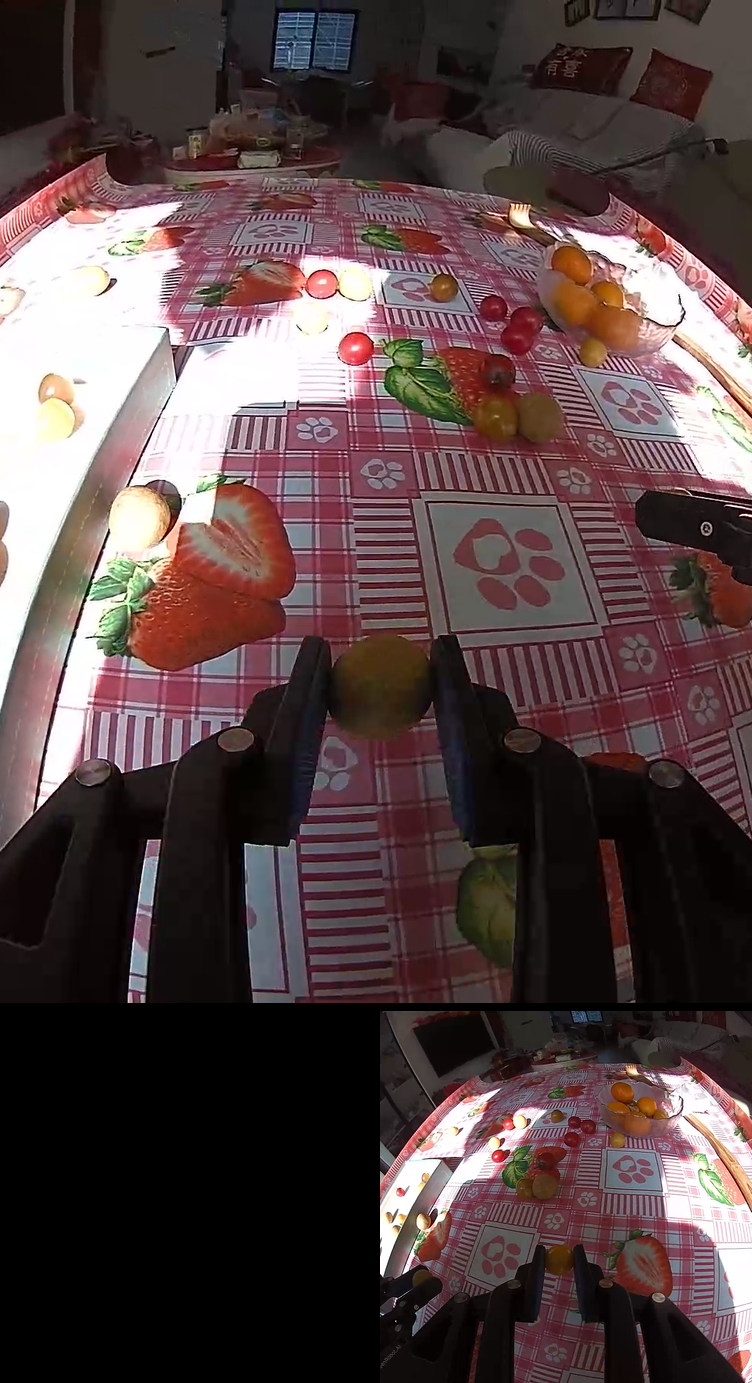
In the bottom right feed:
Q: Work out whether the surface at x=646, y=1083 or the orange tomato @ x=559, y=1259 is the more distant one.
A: surface at x=646, y=1083
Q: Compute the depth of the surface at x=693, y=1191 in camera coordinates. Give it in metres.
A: 0.159
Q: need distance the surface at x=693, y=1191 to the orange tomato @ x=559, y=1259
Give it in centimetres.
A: 16.1
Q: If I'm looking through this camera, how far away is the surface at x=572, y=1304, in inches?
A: 4.9
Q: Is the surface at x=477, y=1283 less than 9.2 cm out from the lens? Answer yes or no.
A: no
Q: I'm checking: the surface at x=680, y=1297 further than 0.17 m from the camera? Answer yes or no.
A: no
